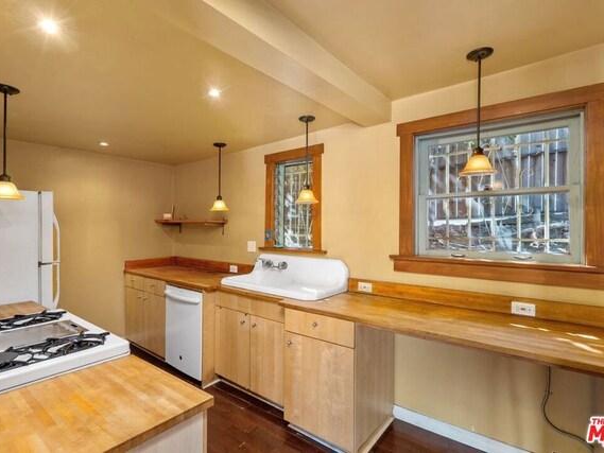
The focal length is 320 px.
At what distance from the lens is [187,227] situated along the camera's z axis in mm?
4251

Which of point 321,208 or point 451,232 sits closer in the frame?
point 451,232

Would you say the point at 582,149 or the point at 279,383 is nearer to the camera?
the point at 582,149

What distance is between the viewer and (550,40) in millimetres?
1643

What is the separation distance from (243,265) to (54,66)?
92.3 inches

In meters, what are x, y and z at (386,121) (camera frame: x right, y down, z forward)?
(0.64, -0.80, 2.43)

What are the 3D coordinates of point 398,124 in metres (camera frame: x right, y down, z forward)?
(0.72, -0.76, 2.39)

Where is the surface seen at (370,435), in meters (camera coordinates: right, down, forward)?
(0.46, 1.39, 2.12)

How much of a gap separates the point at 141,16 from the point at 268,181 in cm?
207

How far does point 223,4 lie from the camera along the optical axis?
3.89 ft

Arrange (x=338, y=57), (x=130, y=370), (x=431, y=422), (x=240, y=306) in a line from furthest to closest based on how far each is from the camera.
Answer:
(x=240, y=306) → (x=431, y=422) → (x=338, y=57) → (x=130, y=370)

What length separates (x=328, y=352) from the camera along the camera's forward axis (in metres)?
2.00

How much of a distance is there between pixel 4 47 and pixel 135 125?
1.21m

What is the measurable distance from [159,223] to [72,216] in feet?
3.29

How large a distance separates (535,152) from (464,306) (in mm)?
1048

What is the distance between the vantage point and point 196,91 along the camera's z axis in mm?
2103

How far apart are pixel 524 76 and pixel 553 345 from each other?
151 cm

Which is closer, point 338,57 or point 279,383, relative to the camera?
point 338,57

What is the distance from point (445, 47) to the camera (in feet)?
5.53

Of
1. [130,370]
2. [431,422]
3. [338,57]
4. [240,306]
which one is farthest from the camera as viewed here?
[240,306]

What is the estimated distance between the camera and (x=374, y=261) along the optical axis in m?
2.51

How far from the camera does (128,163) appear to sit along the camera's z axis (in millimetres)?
3989

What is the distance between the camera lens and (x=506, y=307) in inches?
76.3
